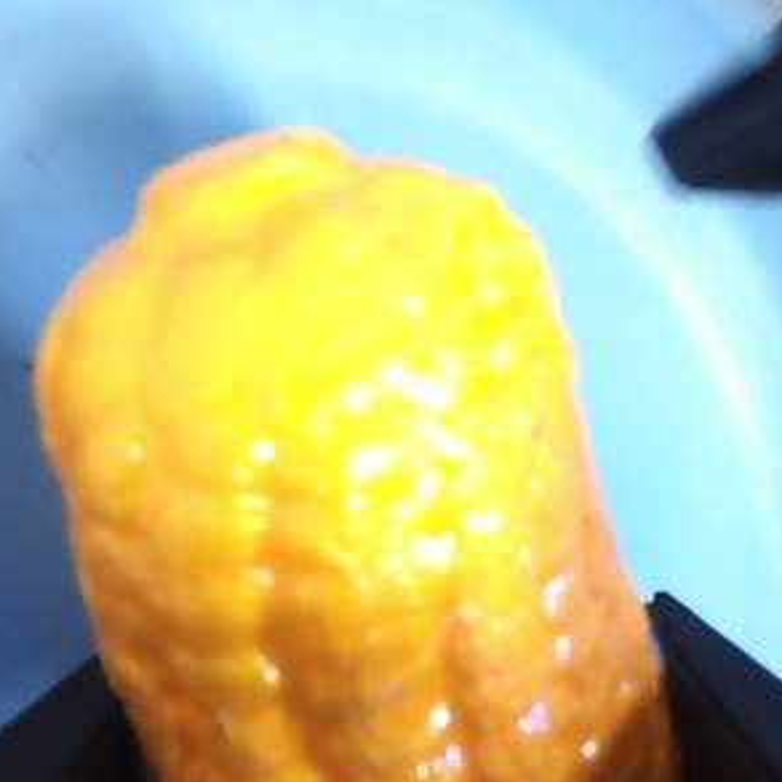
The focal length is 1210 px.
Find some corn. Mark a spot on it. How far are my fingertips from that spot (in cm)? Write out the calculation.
Where the fingertips would meet: at (432, 631), depth ≈ 12.3 cm
Corn: at (382, 660), depth ≈ 8.2 cm
Ahead = object depth - fingertip depth = 8.2 - 12.3 = -4.1 cm
Right of the fingertips ≈ -0.4 cm
Down from the fingertips ≈ -0.8 cm
Straight-line distance = √(ahead² + right² + down²) = √((-4.1)² + (-0.4)² + (-0.8)²) = 4.2 cm
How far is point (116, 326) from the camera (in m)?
0.084
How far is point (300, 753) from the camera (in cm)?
8.3
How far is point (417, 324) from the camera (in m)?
0.082
